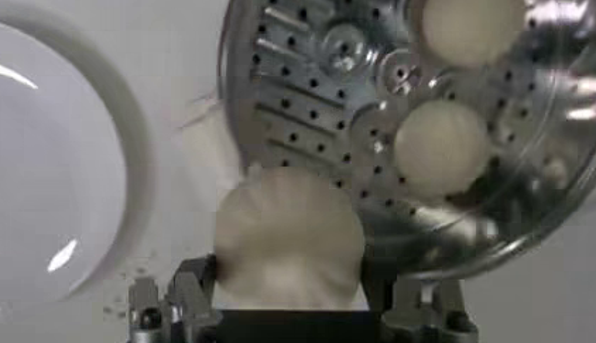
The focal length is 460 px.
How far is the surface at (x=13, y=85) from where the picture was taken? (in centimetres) 44.7 centimetres
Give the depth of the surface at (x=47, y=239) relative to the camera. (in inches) 19.6 inches
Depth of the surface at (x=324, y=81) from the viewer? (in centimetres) 37.1 centimetres
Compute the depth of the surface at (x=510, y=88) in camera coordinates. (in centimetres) 40.2 centimetres
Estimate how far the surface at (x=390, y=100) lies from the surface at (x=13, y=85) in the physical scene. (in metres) 0.372 metres
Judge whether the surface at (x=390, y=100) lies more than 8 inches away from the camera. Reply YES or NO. YES
